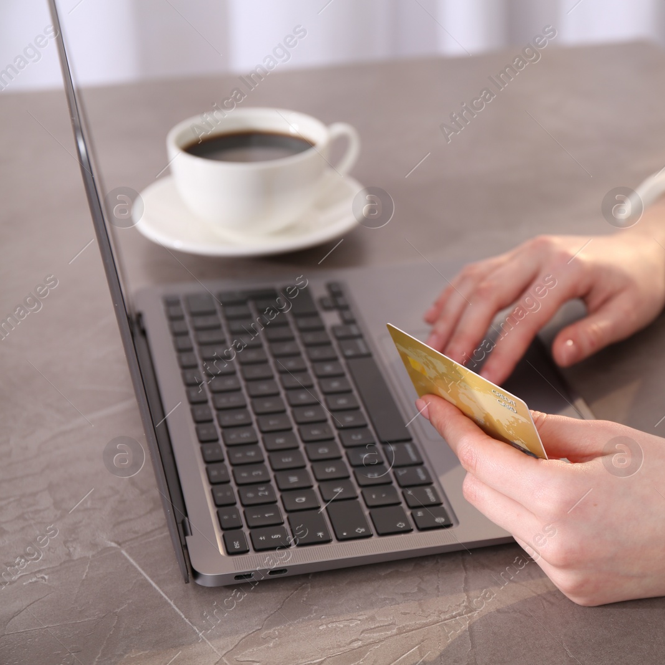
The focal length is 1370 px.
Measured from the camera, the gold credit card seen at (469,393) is 64 centimeters away.
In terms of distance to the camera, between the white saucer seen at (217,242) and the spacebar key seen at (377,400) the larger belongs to the white saucer.
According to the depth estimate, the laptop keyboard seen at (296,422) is 72 centimeters from the camera.
